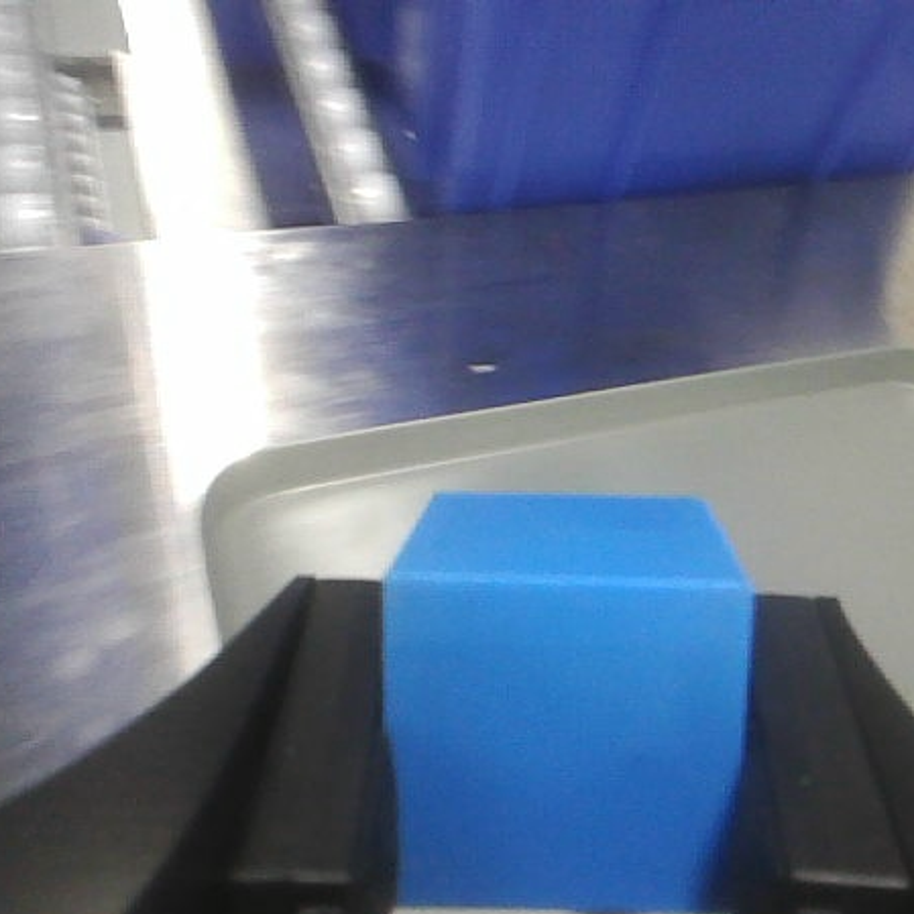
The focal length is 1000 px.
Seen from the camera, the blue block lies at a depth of four inches.
